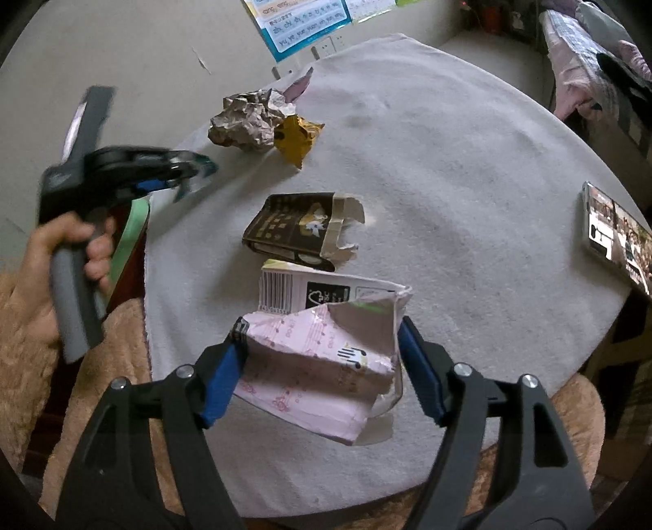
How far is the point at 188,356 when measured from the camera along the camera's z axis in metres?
0.185

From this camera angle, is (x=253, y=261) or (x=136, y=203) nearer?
(x=253, y=261)

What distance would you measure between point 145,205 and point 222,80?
0.417 meters

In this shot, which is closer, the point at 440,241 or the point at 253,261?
the point at 440,241

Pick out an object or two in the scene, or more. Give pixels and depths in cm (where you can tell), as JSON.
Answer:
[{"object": "phone", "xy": [615, 236]}, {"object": "dark brown box", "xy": [297, 230], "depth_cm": 17.5}]

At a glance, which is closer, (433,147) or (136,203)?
(433,147)

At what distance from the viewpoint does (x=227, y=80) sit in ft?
1.622

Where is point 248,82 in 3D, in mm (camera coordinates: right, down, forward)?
(-206, -472, 539)

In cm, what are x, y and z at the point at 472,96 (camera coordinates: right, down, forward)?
(17.5, -18.8, 21.2)

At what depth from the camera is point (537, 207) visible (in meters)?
0.143

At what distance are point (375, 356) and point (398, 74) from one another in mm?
347

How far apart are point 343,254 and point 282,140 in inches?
5.22

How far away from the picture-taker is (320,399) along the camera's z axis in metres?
0.086

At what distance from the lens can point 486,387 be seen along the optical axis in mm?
61

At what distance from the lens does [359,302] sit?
0.324ft

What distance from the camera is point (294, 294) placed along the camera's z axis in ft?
0.370

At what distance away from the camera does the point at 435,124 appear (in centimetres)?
20.9

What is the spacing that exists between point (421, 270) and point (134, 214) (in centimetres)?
35.6
